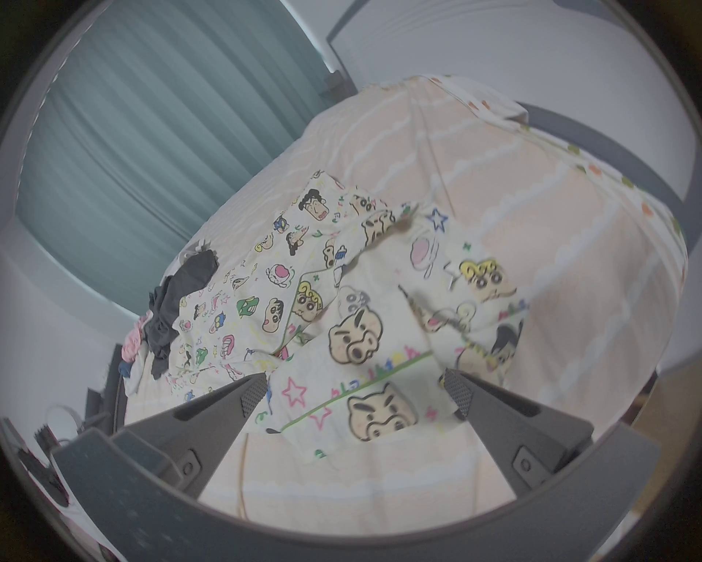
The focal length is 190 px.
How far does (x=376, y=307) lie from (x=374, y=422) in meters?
0.085

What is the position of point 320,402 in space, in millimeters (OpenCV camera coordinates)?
(-25, 99, 137)

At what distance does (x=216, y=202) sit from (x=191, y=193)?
0.726ft

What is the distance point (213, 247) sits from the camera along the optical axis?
2.083 feet

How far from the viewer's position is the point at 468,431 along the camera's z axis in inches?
3.86

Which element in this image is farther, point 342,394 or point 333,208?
point 333,208

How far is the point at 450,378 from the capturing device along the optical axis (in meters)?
0.085

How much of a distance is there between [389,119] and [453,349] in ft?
1.173

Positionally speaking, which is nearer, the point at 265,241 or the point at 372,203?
the point at 372,203

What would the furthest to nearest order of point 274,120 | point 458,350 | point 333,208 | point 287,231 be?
point 274,120 → point 287,231 → point 333,208 → point 458,350

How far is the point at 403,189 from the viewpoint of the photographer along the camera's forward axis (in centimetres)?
22.7

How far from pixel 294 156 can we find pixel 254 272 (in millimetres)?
493

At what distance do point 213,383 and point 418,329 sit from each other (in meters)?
0.311

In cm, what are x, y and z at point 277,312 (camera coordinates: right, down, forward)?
(-9.8, 4.2, 24.2)

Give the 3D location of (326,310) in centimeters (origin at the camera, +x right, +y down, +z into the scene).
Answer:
(-2.8, 3.5, 21.9)

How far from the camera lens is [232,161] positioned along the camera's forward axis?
43.91 inches

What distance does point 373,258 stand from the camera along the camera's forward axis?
0.203 metres

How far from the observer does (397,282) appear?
185 mm

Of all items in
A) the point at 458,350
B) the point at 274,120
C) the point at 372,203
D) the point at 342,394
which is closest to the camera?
the point at 458,350

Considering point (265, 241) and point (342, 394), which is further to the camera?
point (265, 241)

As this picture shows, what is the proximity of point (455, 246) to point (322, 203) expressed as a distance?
0.722 ft

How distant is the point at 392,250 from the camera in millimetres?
199

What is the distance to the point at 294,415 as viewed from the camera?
14.4cm
